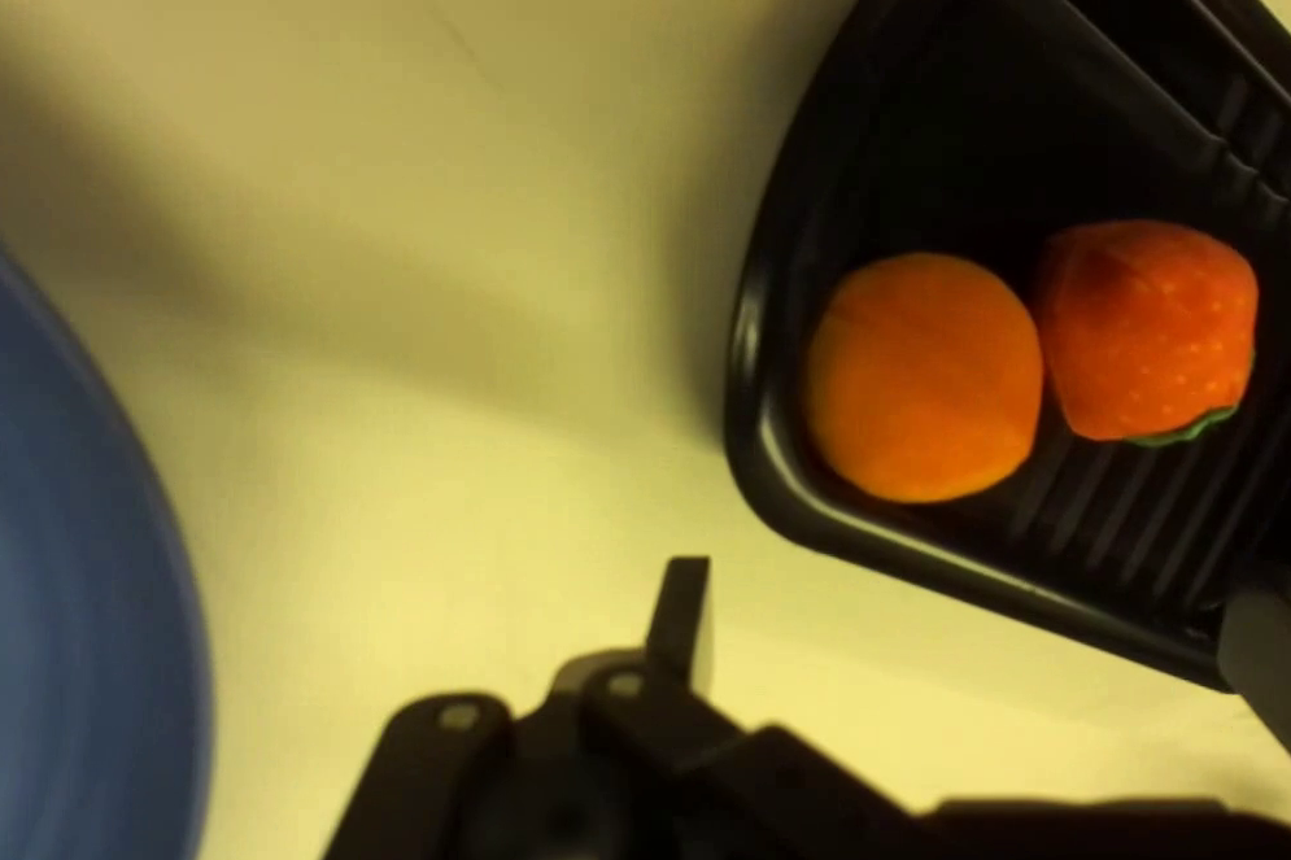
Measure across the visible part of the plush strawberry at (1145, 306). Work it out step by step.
Actual size ≈ 5.1 cm
Edge pixels: (1132, 219), (1165, 436)
Size in pixels = √((1165 − 1132)² + (436 − 219)²) = 219 px
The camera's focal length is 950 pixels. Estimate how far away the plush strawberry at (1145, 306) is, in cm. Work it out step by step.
Depth = focal length × actual size / size in pixels = 950 × 5.1 / 219 = 22.1 cm
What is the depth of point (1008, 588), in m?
0.238
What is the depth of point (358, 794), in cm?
9.6
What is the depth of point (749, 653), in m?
0.245
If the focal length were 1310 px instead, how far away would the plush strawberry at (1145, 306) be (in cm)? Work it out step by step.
Depth = focal length × actual size / size in pixels = 1310 × 5.1 / 219 = 30.5 cm
